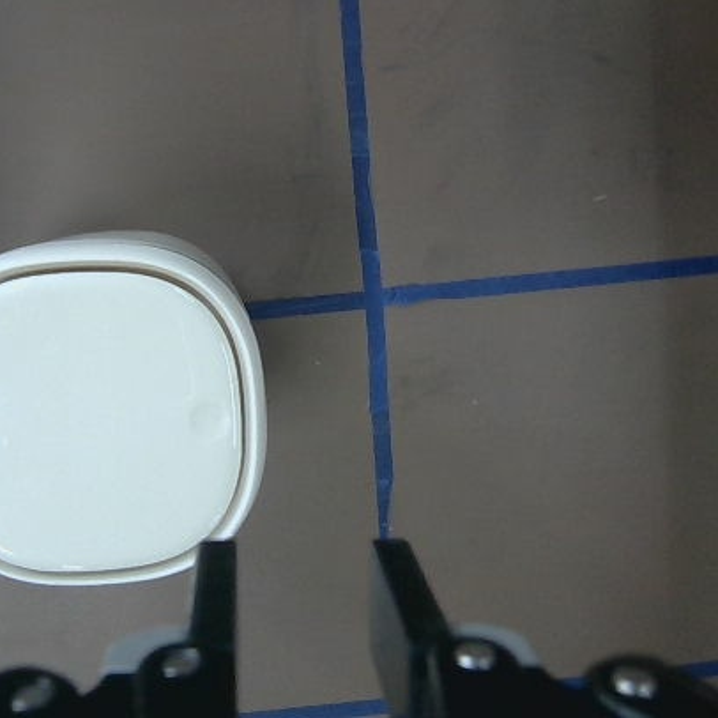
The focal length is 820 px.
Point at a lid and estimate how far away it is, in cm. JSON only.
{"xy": [87, 451], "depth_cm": 30.6}
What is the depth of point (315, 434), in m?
0.448
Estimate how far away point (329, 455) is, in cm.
45.0
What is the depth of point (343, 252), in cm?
43.4
